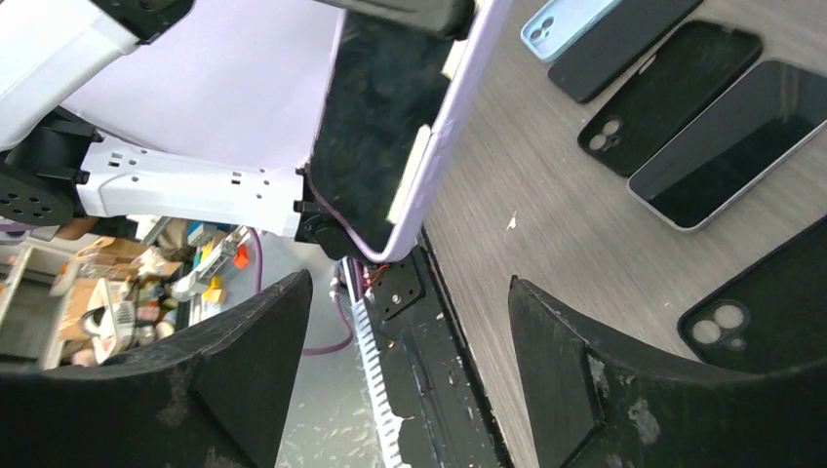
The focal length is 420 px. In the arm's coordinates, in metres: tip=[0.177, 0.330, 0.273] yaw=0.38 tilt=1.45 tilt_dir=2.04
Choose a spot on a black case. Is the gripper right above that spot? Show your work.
Black case: pixel (776, 292)
Going straight down, the gripper lands at: (623, 391)
Gap right in the image ≈ 0.112 m
Gap up in the image ≈ 0.049 m
Image right, in the arm's axes = (cos(yaw), sin(yaw)) = (cos(0.38), sin(0.38)) = (0.929, 0.371)
Image up, in the arm's axes = (-sin(yaw), cos(yaw)) = (-0.371, 0.929)
Move = gap right × image right + gap up × image up = 0.112 × (0.929, 0.371) + 0.049 × (-0.371, 0.929) = (0.086, 0.087) m
Goal = tip + move = (0.177, 0.330) + (0.086, 0.087) = (0.263, 0.417) m
Distance to move = √(0.086² + 0.087²) = 0.122 m
Lined up (within 0.02 m)? 0.122 ≥ 0.02, so no
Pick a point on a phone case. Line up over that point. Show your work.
Phone case: pixel (639, 21)
Going straight down, the gripper lands at: (623, 391)
Gap right in the image ≈ 0.105 m
Gap up in the image ≈ 0.343 m
Image right, in the arm's axes = (cos(yaw), sin(yaw)) = (cos(0.38), sin(0.38)) = (0.929, 0.371)
Image up, in the arm's axes = (-sin(yaw), cos(yaw)) = (-0.371, 0.929)
Move = gap right × image right + gap up × image up = 0.105 × (0.929, 0.371) + 0.343 × (-0.371, 0.929) = (-0.030, 0.358) m
Goal = tip + move = (0.177, 0.330) + (-0.030, 0.358) = (0.147, 0.688) m
Distance to move = √((-0.030)² + 0.358²) = 0.359 m
Lined up to begin with (within 0.02 m)? 0.359 ≥ 0.02, so no
